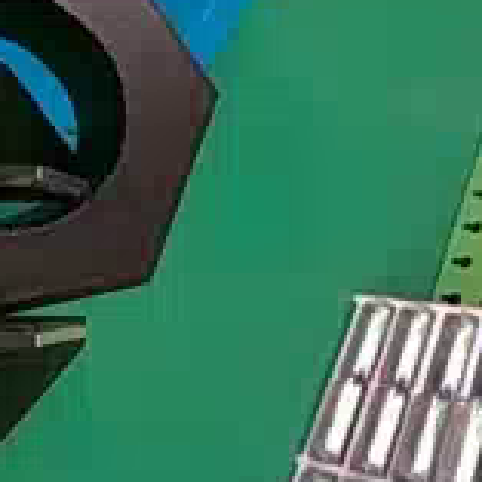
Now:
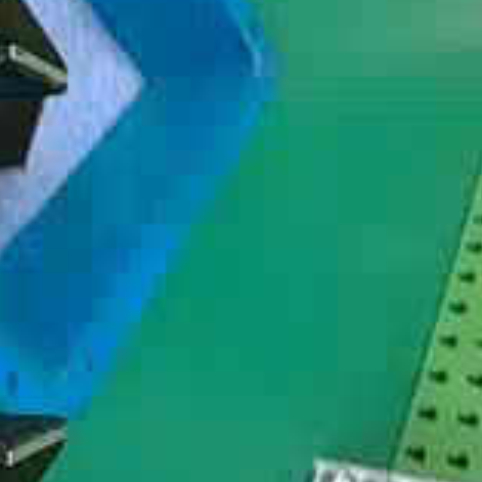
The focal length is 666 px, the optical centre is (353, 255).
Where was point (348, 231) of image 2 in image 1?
[383, 76]
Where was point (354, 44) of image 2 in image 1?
out of view
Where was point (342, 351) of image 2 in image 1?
[379, 194]
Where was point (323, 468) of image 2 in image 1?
[363, 300]
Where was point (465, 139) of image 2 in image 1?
out of view
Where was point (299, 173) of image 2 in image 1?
[333, 12]
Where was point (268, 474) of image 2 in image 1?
[312, 301]
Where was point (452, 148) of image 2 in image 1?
out of view
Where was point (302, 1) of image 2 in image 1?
out of view
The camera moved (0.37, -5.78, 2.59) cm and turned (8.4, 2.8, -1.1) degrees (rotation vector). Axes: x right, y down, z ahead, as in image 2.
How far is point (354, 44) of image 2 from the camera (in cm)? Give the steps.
Match in image 1: out of view, so can't triangulate
Estimated depth ≈ 68.1 cm
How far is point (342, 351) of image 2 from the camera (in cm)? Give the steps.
Match in image 1: (379, 194)
Lens distortion: small
Corrected for the turn = (379, 194) rotated by (-8.4, -2.8, 1.1) degrees = (347, 292)
Parallax in y = 292 − 351 = -59 px
Pixels from centre = 292 − 255 = 37 px
Depth = (focal length × move down − pixels from centre × move ahead) ÷ parallax = (666 × (-5.78) − 37 × 2.59) ÷ (-59) = (-3849.48 − 95.83) ÷ (-59) = -3945.31 ÷ (-59) = 66.9 cm
